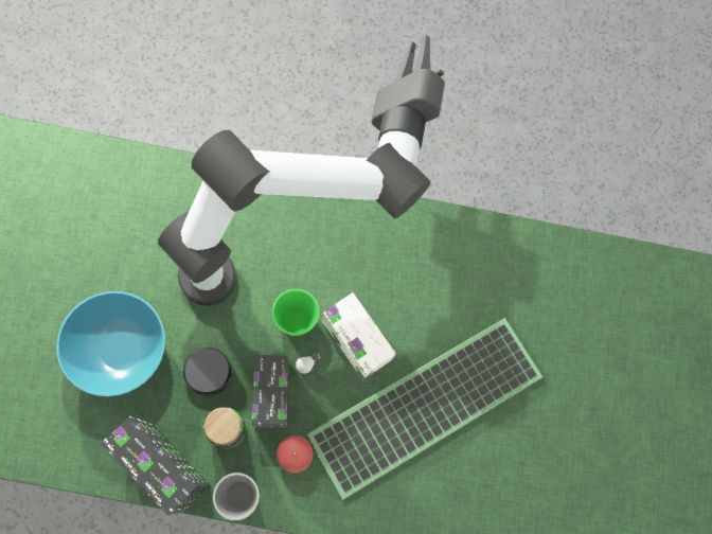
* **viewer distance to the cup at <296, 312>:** 138 cm
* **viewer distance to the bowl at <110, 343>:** 133 cm
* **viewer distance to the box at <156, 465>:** 110 cm
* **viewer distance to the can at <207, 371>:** 130 cm
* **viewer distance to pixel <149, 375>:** 125 cm
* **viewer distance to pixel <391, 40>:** 250 cm
